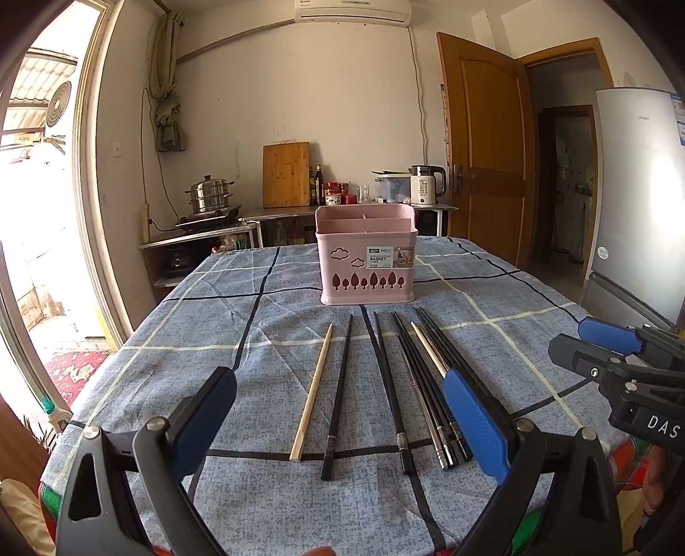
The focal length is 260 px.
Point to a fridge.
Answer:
(642,192)

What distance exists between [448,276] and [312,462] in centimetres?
41.7

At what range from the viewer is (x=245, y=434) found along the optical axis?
0.19 meters

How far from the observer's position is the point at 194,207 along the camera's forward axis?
51.94 inches

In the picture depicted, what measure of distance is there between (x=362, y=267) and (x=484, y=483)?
0.31 metres

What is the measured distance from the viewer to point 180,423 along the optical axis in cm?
6.4

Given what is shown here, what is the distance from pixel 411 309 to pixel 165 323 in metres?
0.39

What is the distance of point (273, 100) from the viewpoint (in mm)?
1379

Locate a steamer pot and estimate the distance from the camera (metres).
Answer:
(210, 196), 1.298 metres

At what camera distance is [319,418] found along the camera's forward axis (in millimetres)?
207

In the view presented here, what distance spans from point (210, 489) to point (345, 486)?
9.9 centimetres

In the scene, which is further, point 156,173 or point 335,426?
point 156,173

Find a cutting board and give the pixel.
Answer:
[285,174]

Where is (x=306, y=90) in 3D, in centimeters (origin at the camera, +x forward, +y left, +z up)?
(137.1, 21.4, 137.5)

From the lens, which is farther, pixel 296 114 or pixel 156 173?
pixel 296 114

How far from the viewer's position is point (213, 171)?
1526 mm

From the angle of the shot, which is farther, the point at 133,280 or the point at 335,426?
the point at 133,280

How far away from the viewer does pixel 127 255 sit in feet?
3.53

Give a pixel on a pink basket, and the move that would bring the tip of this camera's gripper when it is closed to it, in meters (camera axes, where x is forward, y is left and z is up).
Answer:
(366, 256), offset (0.241, -0.040, 0.089)

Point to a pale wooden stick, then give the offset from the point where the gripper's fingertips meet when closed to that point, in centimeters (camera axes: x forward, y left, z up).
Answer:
(312, 393), offset (10.3, 2.4, -5.7)

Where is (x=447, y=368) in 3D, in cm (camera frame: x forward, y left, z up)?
(25.1, -11.4, -7.8)

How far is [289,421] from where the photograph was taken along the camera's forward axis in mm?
205
